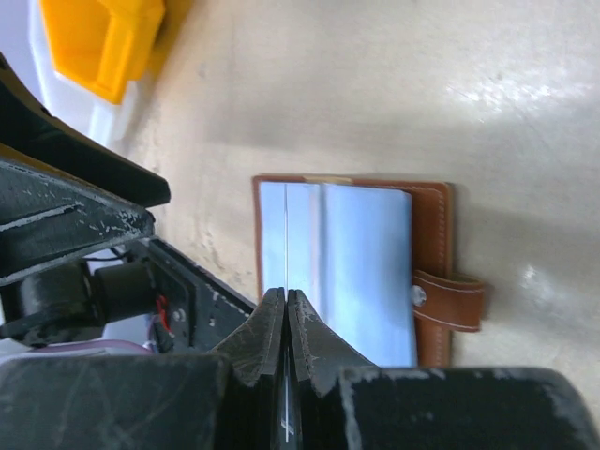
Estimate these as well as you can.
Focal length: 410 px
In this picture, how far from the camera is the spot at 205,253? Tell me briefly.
I'd estimate 0.384 meters.

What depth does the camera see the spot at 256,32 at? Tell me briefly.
0.275 meters.

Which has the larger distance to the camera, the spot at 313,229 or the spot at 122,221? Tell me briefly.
That's the spot at 313,229.

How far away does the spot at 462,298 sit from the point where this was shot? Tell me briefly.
About 0.171 meters from the camera.

